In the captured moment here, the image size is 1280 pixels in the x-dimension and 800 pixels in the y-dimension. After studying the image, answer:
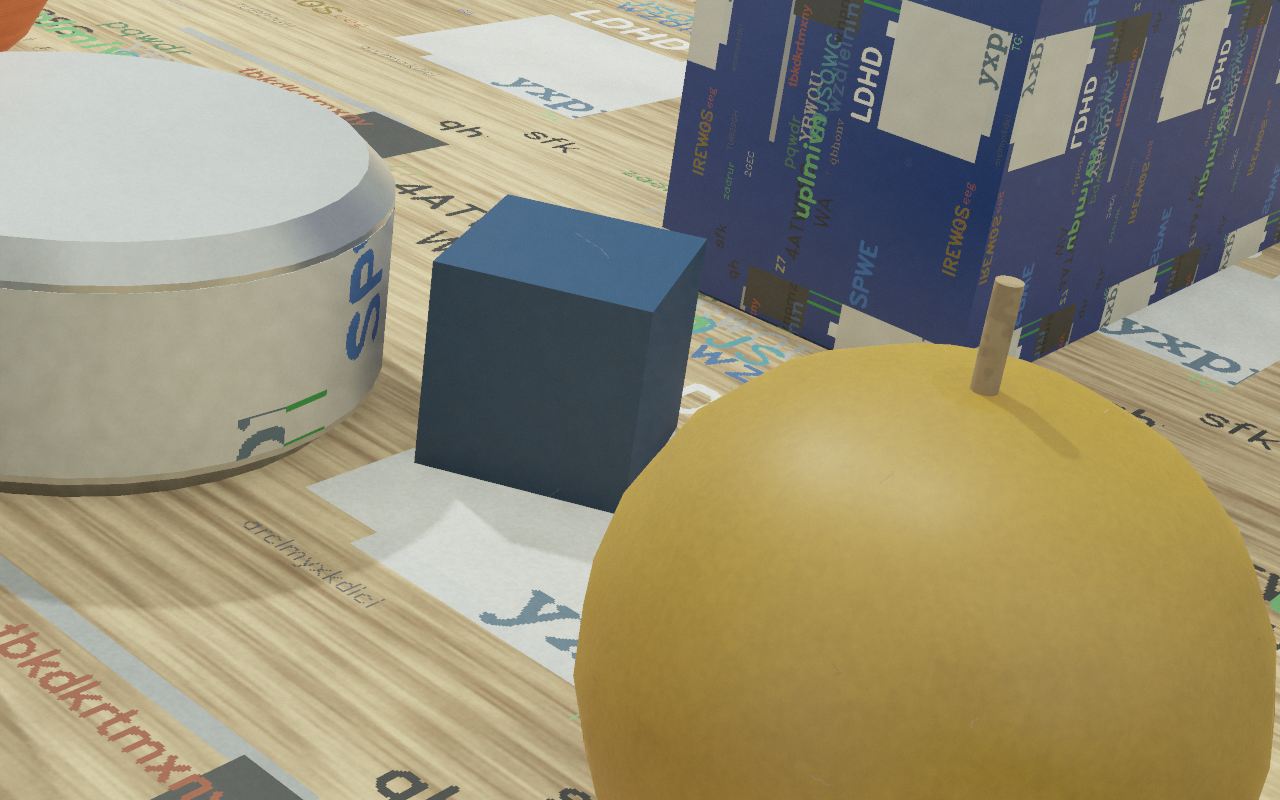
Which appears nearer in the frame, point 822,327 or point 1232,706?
point 1232,706

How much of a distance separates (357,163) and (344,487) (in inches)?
1.81

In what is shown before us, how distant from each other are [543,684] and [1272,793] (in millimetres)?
85

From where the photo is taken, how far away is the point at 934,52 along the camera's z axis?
283 millimetres

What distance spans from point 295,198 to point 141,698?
0.073 m

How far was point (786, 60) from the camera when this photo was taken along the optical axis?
30.1 cm

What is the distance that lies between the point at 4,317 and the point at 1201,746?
14.5 centimetres

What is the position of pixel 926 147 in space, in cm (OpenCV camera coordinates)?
(4.4, -3.9, 28.8)

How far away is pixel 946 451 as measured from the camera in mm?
152

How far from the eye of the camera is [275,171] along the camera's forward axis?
25.2cm

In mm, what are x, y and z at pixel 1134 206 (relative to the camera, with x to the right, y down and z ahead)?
(86, -34, 325)

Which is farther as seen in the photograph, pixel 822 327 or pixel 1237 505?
pixel 822 327

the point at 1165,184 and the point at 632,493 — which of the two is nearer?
the point at 632,493

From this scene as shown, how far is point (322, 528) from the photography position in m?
0.238

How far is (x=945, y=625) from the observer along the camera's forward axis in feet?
0.468

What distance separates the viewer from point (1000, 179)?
0.922 feet

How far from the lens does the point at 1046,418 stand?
158 millimetres
